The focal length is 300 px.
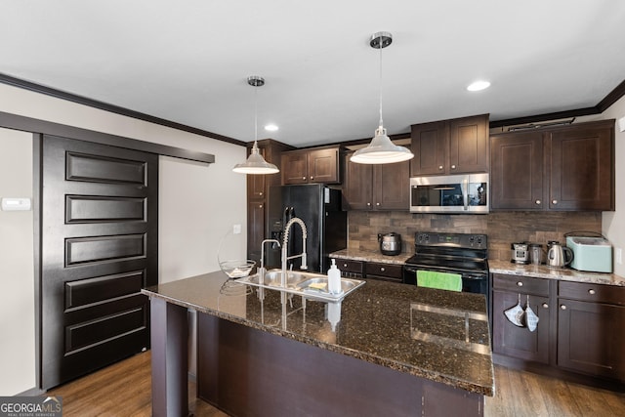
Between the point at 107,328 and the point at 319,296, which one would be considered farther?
the point at 107,328

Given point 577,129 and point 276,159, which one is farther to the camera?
point 276,159

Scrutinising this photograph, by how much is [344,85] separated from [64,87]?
2146 millimetres

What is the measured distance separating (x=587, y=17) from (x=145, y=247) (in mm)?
3624

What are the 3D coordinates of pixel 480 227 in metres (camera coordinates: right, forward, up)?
(1.86, 3.26, -0.20)

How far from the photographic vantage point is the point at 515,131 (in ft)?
9.23

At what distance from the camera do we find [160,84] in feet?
7.30

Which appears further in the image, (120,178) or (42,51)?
(120,178)

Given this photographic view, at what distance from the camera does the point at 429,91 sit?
7.63 ft

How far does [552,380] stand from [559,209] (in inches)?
57.7

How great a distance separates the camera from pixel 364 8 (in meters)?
1.38

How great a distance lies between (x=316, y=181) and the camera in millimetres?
3832

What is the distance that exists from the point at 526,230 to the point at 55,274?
4.35 metres

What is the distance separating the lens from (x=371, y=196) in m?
3.62

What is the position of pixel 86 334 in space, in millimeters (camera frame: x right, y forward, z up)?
(-1954, 2551, -1089)

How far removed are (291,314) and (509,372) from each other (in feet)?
7.74

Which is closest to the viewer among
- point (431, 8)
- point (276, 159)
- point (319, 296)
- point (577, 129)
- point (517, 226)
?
point (431, 8)

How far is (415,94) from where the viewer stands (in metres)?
2.39

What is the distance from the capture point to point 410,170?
3289mm

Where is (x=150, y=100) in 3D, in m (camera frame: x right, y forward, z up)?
(-1.39, 2.55, 0.94)

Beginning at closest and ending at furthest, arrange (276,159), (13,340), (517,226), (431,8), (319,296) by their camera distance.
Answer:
1. (431,8)
2. (319,296)
3. (13,340)
4. (517,226)
5. (276,159)

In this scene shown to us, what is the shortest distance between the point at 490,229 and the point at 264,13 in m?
3.05

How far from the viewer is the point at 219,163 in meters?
3.79
